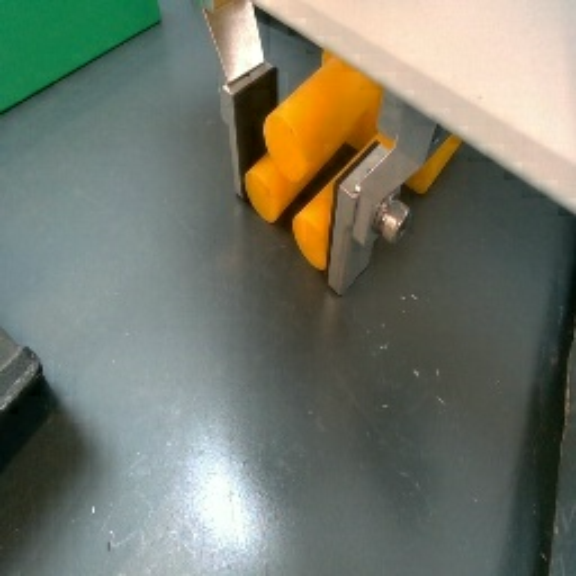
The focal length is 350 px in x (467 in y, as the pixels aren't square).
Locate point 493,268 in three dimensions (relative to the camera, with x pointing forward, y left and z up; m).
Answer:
(0.144, -0.088, 0.006)

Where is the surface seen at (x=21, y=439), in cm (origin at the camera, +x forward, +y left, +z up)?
(10.8, 8.0, -3.5)

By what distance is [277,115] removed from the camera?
0.123 metres

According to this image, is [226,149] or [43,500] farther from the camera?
[226,149]

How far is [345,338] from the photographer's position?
5.02 inches

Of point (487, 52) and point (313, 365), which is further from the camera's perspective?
point (313, 365)

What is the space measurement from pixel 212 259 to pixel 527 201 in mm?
147

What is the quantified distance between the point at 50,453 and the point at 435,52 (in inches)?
5.09

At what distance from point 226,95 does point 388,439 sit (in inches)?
4.23

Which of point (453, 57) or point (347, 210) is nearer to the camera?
point (453, 57)

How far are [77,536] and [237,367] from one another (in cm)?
5.7

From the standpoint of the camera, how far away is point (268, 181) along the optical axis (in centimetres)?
14.0

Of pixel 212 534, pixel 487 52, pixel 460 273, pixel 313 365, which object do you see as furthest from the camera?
pixel 460 273

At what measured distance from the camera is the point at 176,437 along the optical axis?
0.359 feet

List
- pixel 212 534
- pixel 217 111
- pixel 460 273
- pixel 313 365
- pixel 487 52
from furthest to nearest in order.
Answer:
1. pixel 217 111
2. pixel 460 273
3. pixel 313 365
4. pixel 212 534
5. pixel 487 52

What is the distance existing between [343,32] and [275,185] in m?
0.067

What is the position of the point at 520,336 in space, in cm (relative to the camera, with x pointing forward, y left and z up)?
(13.0, -8.9, -1.4)

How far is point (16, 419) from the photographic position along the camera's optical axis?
0.110 meters

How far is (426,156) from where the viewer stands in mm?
98

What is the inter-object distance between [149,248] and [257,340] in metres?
0.056

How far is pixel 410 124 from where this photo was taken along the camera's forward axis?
97mm

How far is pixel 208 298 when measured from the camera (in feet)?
0.439

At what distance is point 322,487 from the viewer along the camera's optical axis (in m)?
0.104
